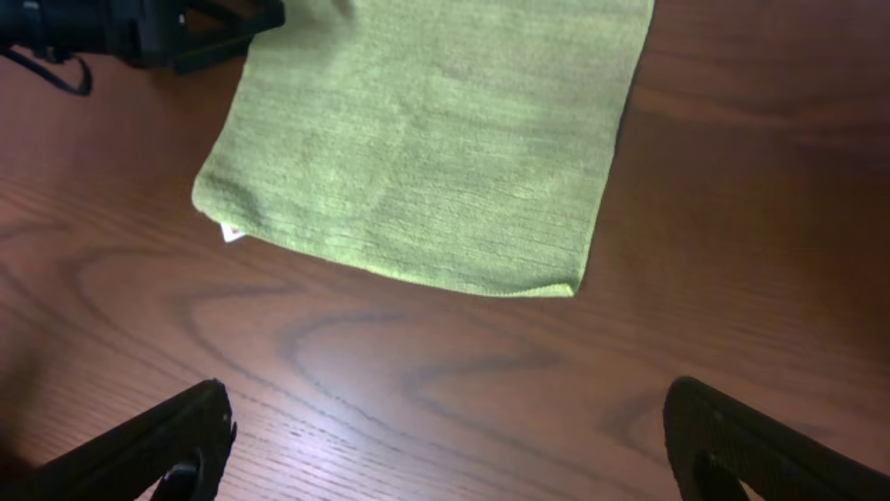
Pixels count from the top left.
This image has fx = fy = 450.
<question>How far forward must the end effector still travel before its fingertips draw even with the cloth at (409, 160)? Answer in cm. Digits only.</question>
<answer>26.3</answer>
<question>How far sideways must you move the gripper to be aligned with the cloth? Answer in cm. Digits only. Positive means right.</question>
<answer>-2.5</answer>
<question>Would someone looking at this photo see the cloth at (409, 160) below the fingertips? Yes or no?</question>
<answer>No</answer>
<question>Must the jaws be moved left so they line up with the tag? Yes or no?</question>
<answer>Yes</answer>
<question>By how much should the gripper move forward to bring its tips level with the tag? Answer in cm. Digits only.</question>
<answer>25.4</answer>
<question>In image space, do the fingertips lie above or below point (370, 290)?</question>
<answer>Below</answer>
